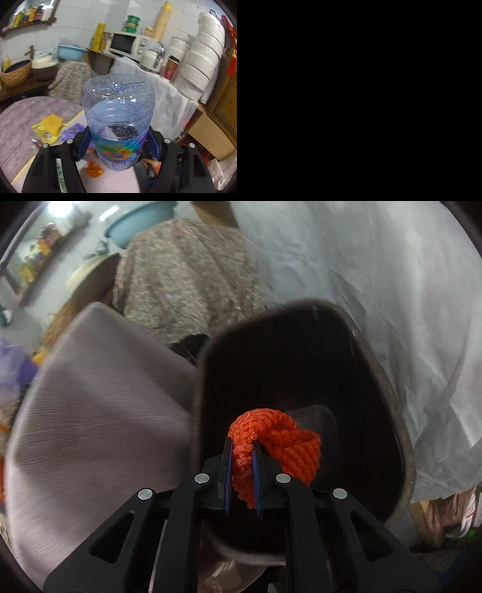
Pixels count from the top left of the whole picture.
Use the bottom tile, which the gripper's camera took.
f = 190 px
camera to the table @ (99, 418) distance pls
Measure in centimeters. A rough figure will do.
10 centimeters.
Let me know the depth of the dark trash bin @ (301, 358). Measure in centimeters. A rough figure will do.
30 centimeters.
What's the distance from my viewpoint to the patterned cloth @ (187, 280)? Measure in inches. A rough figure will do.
22 inches.
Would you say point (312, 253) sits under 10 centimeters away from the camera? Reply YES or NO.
NO.
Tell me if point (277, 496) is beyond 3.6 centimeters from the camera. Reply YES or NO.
YES.
